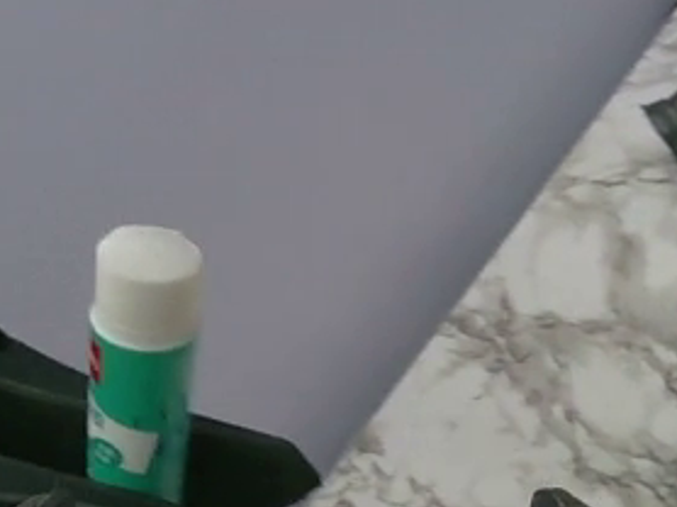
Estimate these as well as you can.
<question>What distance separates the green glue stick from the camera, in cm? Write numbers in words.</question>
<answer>Sixteen centimetres.</answer>
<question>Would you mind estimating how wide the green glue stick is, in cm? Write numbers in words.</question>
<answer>Two centimetres.</answer>
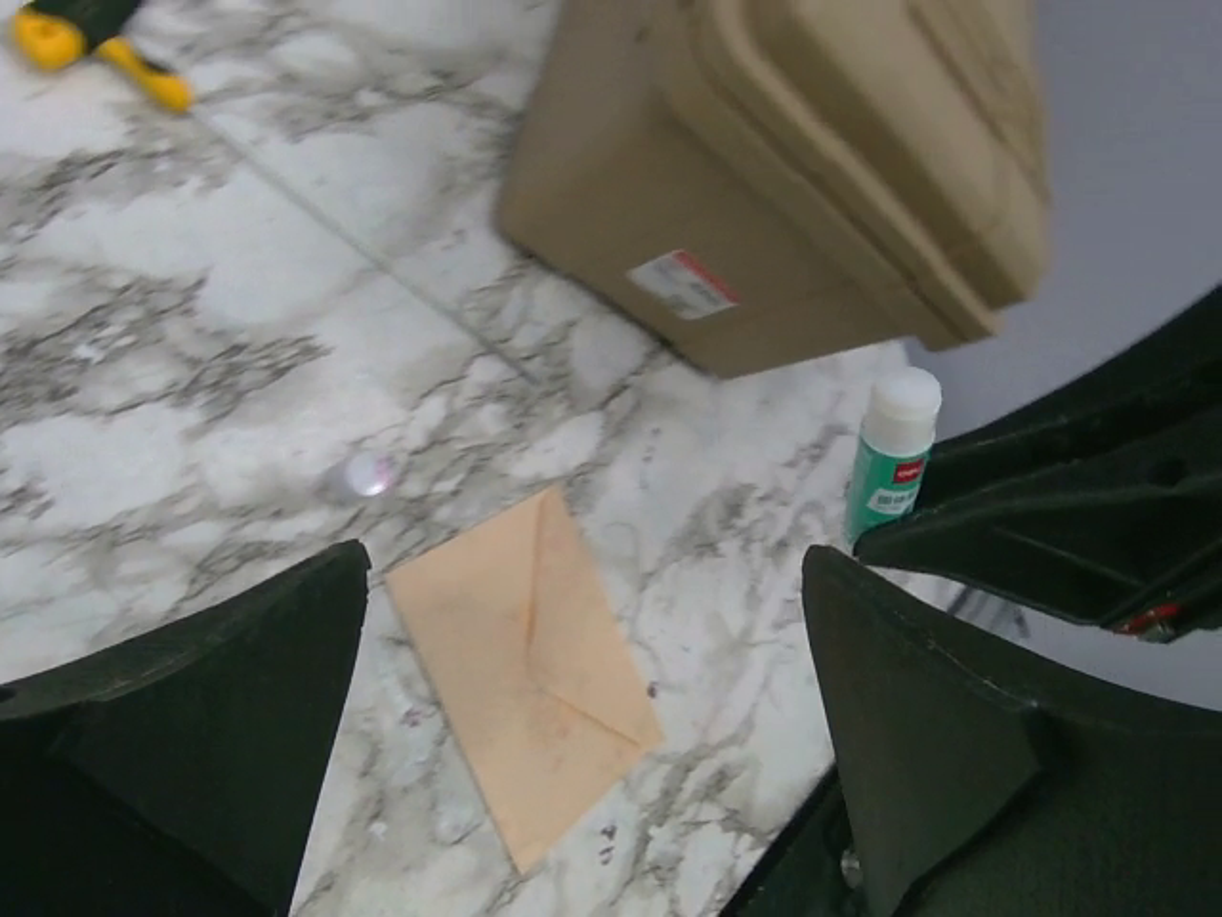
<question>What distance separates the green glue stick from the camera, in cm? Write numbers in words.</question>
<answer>Nineteen centimetres.</answer>
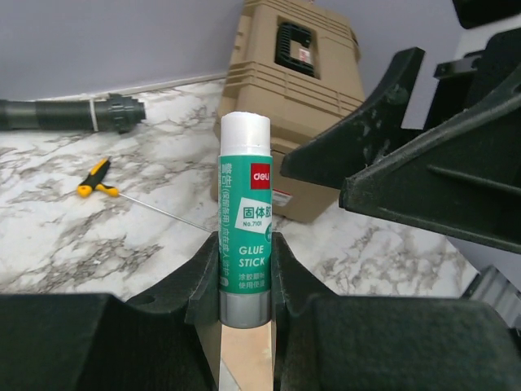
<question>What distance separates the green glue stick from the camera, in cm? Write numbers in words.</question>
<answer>Eleven centimetres.</answer>
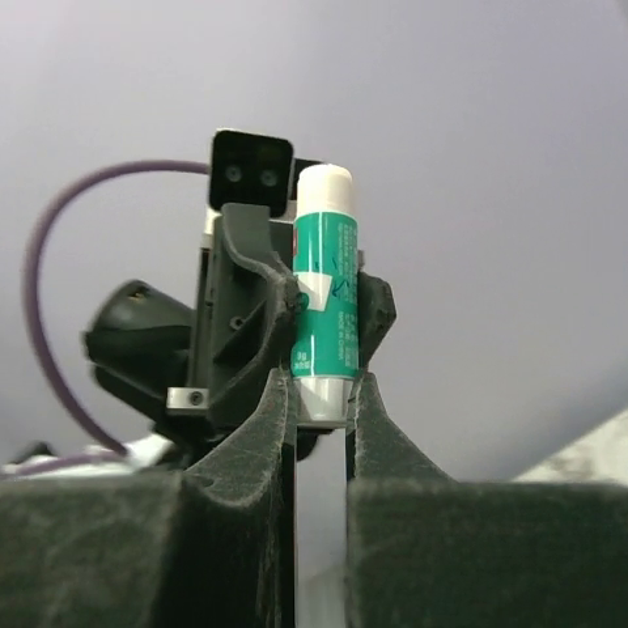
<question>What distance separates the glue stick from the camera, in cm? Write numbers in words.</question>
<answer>Fourteen centimetres.</answer>
